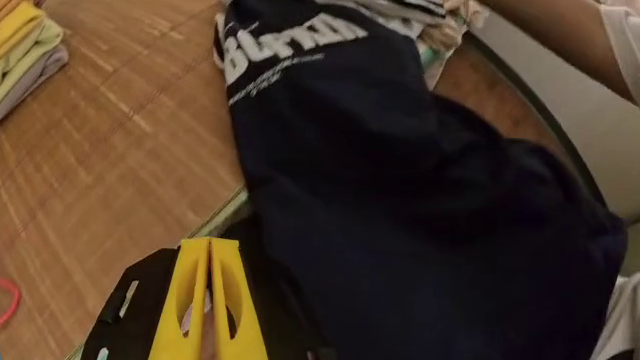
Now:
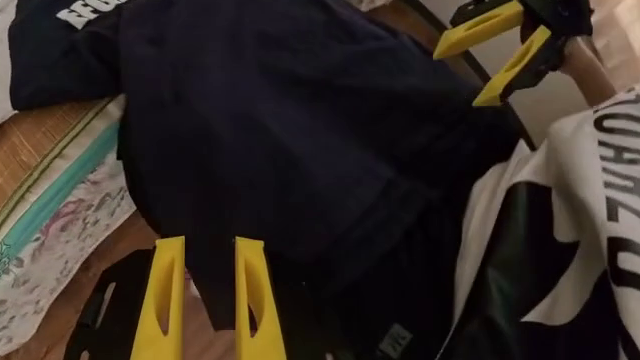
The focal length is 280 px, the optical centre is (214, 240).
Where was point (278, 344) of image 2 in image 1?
moved
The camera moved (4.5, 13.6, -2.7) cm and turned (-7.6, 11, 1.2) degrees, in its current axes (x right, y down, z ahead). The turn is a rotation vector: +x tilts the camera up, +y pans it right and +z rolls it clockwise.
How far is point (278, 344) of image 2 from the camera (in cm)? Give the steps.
In image 1: it moved, so can't triangulate
Depth by eye: about 7.6 cm
